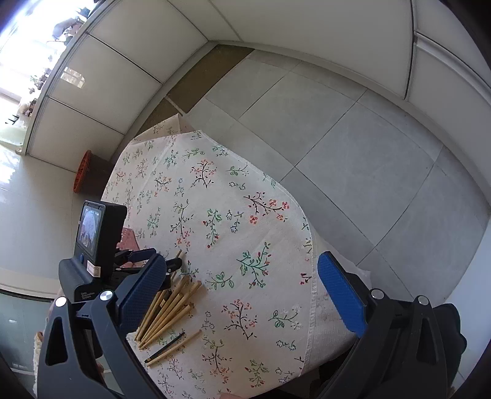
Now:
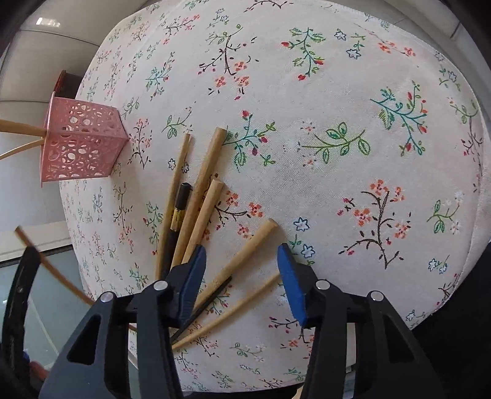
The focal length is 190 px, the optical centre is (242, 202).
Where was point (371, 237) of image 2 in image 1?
[237, 323]
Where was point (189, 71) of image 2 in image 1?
[166, 227]
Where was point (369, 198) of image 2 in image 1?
[234, 306]
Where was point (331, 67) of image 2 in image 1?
[221, 240]
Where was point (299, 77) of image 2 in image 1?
[208, 246]
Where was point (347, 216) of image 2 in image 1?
[225, 313]
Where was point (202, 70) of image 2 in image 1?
[172, 229]
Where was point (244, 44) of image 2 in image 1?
[188, 219]
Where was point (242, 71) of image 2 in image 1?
[187, 238]
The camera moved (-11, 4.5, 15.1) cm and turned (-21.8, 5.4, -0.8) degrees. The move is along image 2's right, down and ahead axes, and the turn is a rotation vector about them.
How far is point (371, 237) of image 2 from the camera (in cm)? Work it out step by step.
In image 1: (237, 323)
Lens distortion: too large to triangulate
Depth: about 9.7 cm
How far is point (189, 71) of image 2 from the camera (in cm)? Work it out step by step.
In image 1: (166, 227)
Lens distortion: too large to triangulate
Depth: about 13.7 cm
